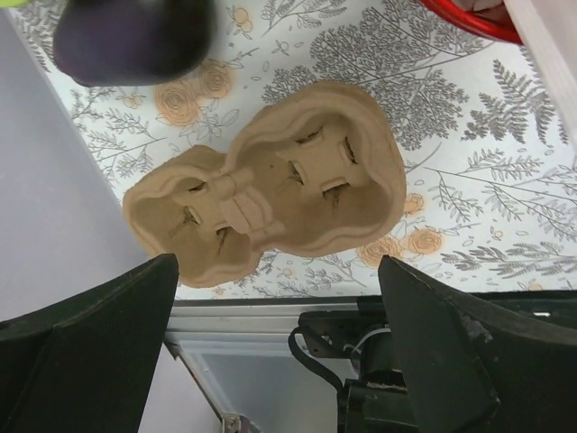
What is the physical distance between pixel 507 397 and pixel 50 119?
1.382 feet

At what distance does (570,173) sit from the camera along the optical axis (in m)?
0.246

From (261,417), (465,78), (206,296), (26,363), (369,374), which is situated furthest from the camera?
(261,417)

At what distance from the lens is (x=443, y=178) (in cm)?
27.1

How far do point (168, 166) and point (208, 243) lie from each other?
0.091 m

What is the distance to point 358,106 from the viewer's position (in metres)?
0.192

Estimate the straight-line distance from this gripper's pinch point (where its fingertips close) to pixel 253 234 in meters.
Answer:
0.115

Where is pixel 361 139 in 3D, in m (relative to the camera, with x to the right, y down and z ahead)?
(0.046, -0.046, 0.201)

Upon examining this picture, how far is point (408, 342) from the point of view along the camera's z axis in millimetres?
114

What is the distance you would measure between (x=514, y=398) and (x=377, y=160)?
6.18 inches

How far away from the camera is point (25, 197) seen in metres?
0.333

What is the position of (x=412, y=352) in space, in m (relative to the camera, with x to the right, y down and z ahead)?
(0.041, 0.042, 0.111)

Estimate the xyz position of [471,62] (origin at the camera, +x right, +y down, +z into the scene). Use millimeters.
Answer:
(122, -101, 226)

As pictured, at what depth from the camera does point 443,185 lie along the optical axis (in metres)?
0.275

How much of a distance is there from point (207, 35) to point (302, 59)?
0.068 m

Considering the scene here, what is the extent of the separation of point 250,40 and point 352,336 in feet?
1.016

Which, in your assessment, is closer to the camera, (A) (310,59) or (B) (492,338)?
(B) (492,338)

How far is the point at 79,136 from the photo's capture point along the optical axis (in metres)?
0.355

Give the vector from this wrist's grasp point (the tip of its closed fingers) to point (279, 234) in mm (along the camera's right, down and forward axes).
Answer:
(0, -8, 109)

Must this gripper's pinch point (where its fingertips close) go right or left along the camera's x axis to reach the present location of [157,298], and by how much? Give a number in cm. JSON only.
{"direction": "left", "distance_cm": 4.3}

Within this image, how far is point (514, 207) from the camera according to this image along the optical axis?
0.269 m

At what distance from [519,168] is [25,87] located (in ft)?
1.421

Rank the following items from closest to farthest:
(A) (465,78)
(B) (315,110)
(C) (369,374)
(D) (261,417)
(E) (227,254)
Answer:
(B) (315,110) → (A) (465,78) → (E) (227,254) → (C) (369,374) → (D) (261,417)

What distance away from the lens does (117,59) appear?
218 millimetres

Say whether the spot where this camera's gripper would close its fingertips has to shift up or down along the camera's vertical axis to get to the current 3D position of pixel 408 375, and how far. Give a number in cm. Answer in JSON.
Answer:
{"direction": "down", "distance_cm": 3.3}

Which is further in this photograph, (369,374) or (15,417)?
(369,374)

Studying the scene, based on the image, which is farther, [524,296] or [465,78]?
[524,296]
